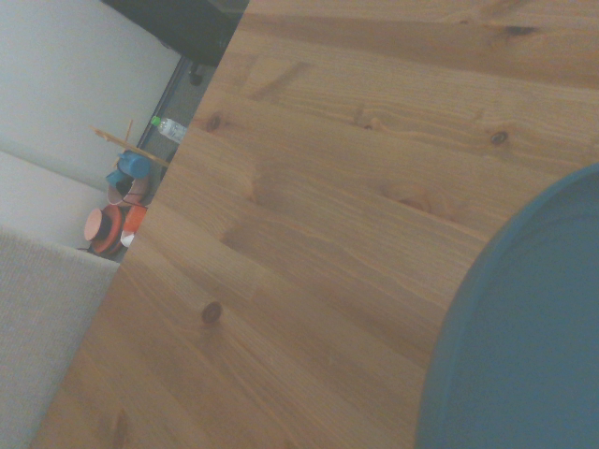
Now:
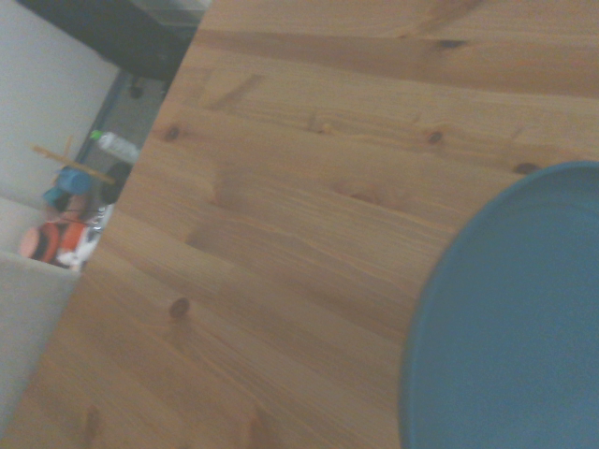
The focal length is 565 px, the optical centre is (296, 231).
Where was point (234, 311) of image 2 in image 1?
[266, 321]
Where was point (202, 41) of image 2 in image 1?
[248, 26]
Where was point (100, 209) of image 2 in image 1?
hidden
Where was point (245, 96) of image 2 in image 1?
[290, 86]
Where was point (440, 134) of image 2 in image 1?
[505, 134]
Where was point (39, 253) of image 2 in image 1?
[102, 234]
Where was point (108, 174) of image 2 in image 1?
[167, 160]
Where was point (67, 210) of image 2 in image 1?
[129, 193]
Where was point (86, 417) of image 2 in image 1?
[115, 418]
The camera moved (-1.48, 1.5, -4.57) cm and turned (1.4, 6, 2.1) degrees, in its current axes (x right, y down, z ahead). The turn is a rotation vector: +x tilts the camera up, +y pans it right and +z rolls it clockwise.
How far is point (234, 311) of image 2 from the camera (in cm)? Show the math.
Match in image 1: (266, 321)
Lens distortion: small
Corrected for the turn = (266, 321) rotated by (-1.4, -6, -2.1) degrees = (210, 338)
Parallax in y = 338 − 311 = 27 px
Pixels from centre = 338 − 231 = 107 px
Depth = (focal length × move down − pixels from centre × move ahead) / parallax = (565 × 1.5 − 107 × (-4.57)) / 27 = (847.5 − (-488.99)) / 27 = 1336.49 / 27 = 49.5 cm
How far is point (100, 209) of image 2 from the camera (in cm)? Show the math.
Match in image 1: hidden, so can't triangulate
Depth by eye ≈ 214.9 cm
